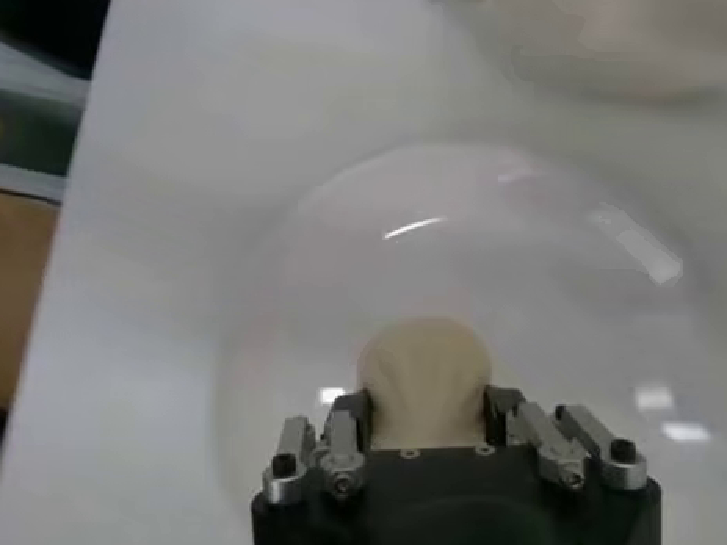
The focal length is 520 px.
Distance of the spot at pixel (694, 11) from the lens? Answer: roughly 34.1 cm
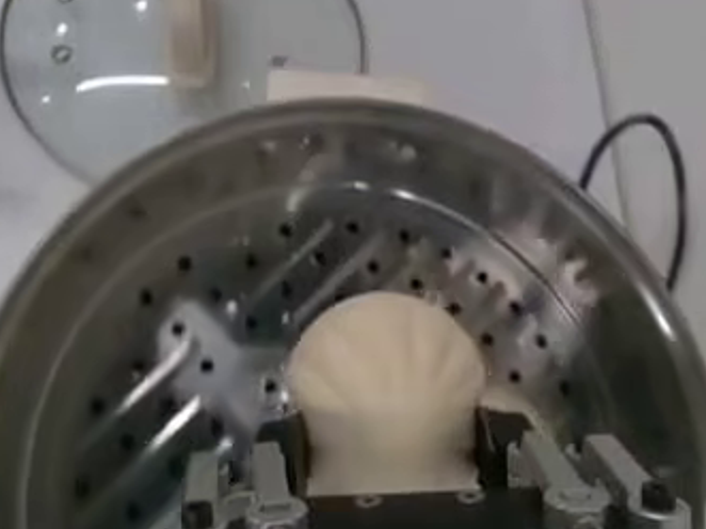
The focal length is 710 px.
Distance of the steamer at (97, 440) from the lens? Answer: roughly 31.4 cm
